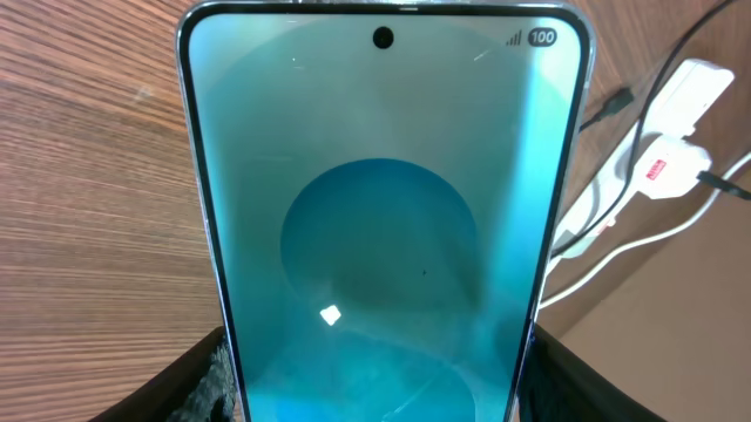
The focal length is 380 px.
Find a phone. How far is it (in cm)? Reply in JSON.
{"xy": [381, 113], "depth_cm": 6.9}
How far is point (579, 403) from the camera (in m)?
0.066
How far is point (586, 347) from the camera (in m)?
0.752
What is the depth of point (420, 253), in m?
0.078
